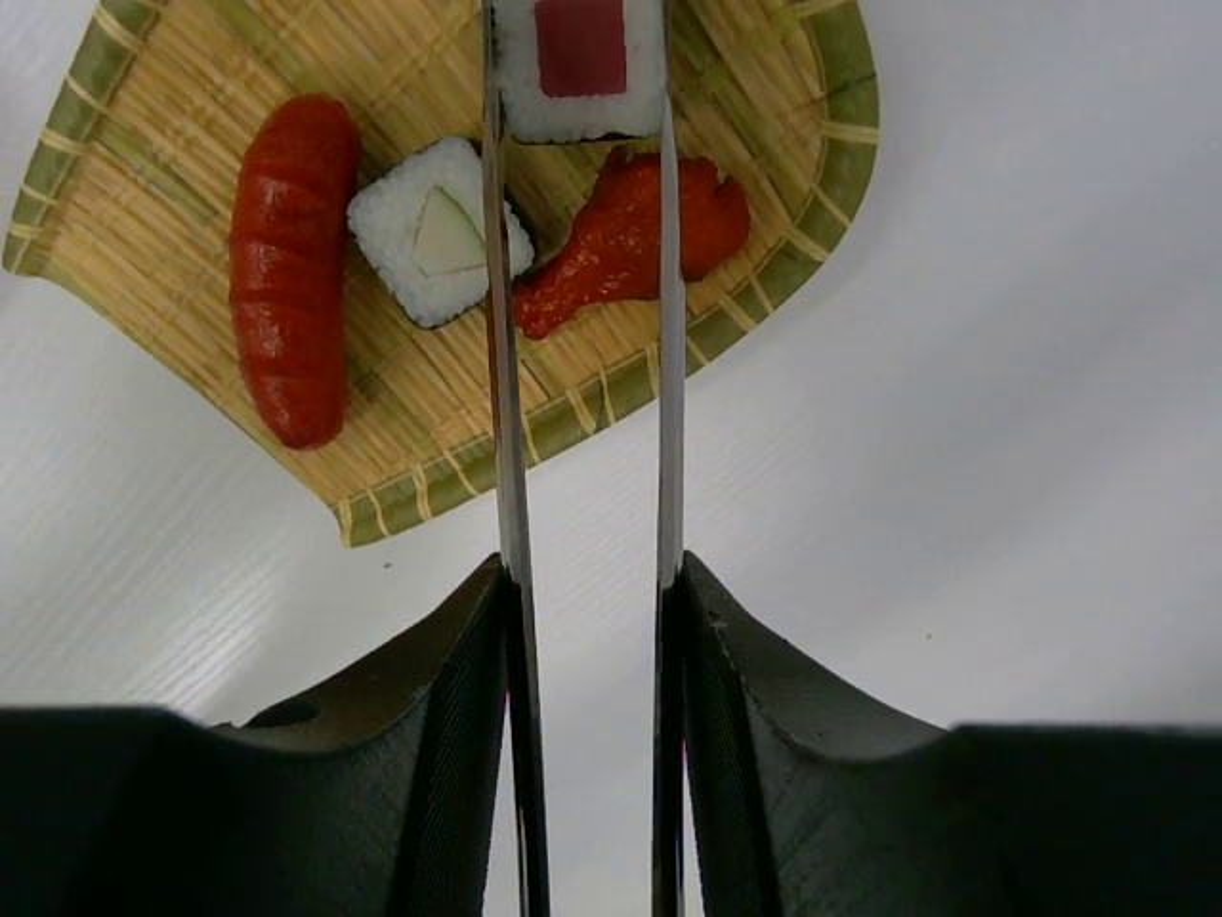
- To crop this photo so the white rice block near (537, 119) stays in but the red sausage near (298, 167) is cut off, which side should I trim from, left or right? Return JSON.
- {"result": "left"}
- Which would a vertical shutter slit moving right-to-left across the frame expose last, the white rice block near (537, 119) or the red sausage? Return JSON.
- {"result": "the red sausage"}
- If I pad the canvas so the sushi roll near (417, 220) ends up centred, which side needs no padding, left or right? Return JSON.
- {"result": "right"}
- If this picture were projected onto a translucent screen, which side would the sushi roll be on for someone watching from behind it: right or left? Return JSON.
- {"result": "right"}
